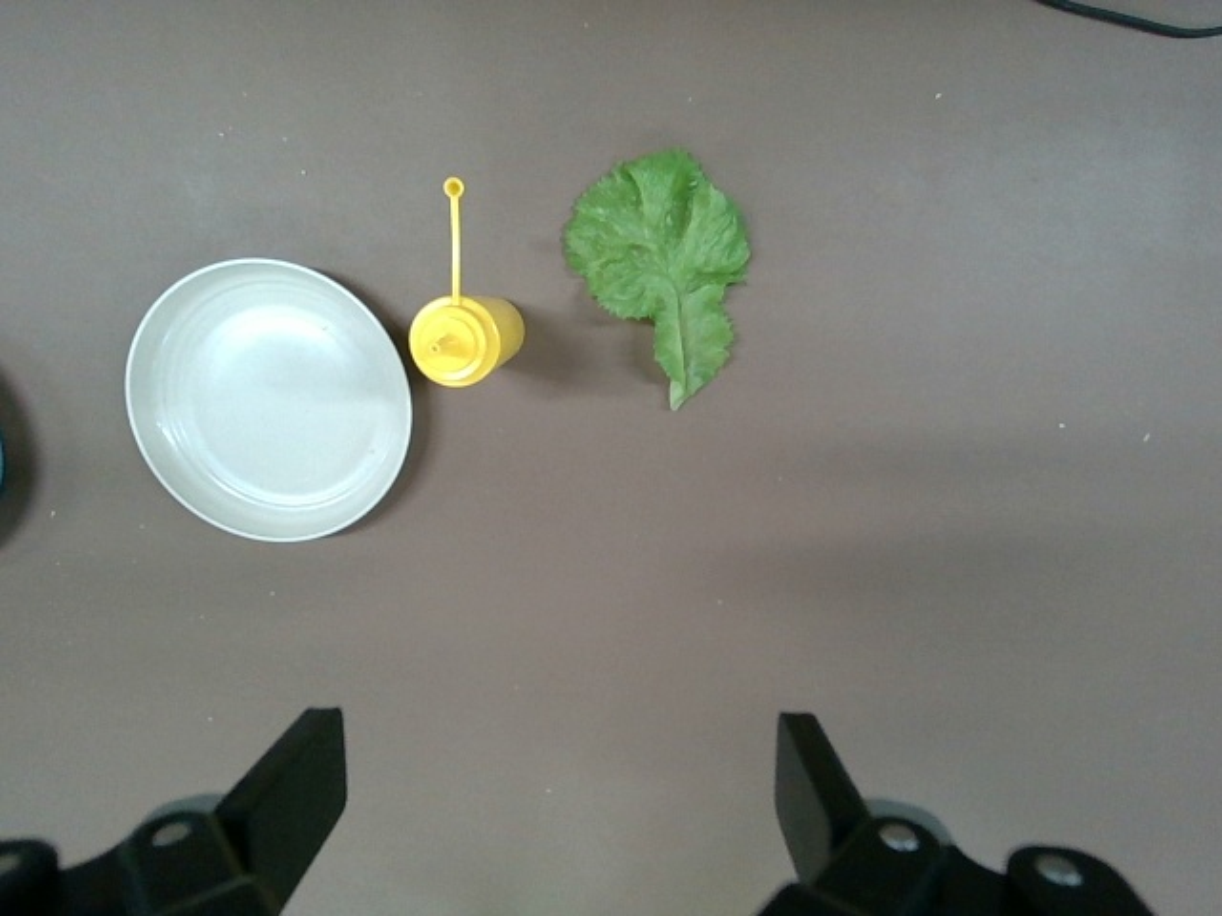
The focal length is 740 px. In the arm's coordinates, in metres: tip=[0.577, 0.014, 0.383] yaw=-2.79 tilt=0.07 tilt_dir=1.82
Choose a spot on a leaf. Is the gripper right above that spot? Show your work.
Leaf: at (655, 239)
Spot straight below the gripper: (599, 447)
Gap right in the image ~ 0.039 m
Gap up in the image ~ 0.144 m
Image right, in the arm's axes = (cos(yaw), sin(yaw)) = (cos(-2.79), sin(-2.79)) = (-0.939, -0.344)
Image up, in the arm's axes = (-sin(yaw), cos(yaw)) = (0.344, -0.939)
Move = gap right * image right + gap up * image up = 0.039 * (-0.939, -0.344) + 0.144 * (0.344, -0.939) = (0.013, -0.149) m
Goal = tip + move = (0.577, 0.014) + (0.013, -0.149) = (0.590, -0.135) m
Distance to move = sqrt(0.013**2 + (-0.149)**2) = 0.150 m
Lined up (within 0.02 m)? 0.150 >= 0.02, so no
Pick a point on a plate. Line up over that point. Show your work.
Plate: at (270, 399)
Spot straight below the gripper: (599, 447)
Gap right in the image ~ -0.236 m
Gap up in the image ~ 0.037 m
Image right, in the arm's axes = (cos(yaw), sin(yaw)) = (cos(-2.79), sin(-2.79)) = (-0.939, -0.344)
Image up, in the arm's axes = (-sin(yaw), cos(yaw)) = (0.344, -0.939)
Move = gap right * image right + gap up * image up = -0.236 * (-0.939, -0.344) + 0.037 * (0.344, -0.939) = (0.234, 0.046) m
Goal = tip + move = (0.577, 0.014) + (0.234, 0.046) = (0.811, 0.060) m
Distance to move = sqrt(0.234**2 + 0.046**2) = 0.238 m
Already lined up (within 0.02 m)? 0.238 >= 0.02, so no
